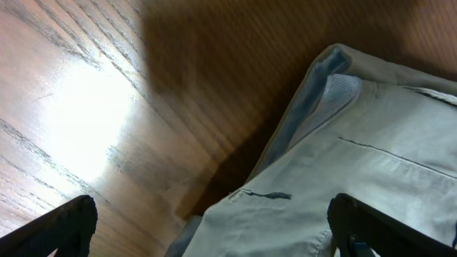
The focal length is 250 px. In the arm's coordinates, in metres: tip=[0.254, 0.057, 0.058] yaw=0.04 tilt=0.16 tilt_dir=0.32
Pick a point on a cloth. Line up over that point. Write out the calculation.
Cloth: pixel (370, 150)
Spot straight below the gripper: (195, 126)
Gap right in the picture ~ 0.122 m
Gap up in the picture ~ -0.019 m
Picture right, in the arm's axes = (cos(yaw), sin(yaw)) = (cos(0.04), sin(0.04)) = (0.999, 0.040)
Picture up, in the arm's axes = (-sin(yaw), cos(yaw)) = (-0.040, 0.999)
Move = gap right * picture right + gap up * picture up = 0.122 * (0.999, 0.040) + (-0.019) * (-0.040, 0.999) = (0.123, -0.014) m
New position = tip + move = (0.254, 0.057) + (0.123, -0.014) = (0.377, 0.043) m
Length of the move = sqrt(0.123**2 + (-0.014)**2) = 0.124 m
Lined up before moving (within 0.02 m)? 0.124 >= 0.02, so no
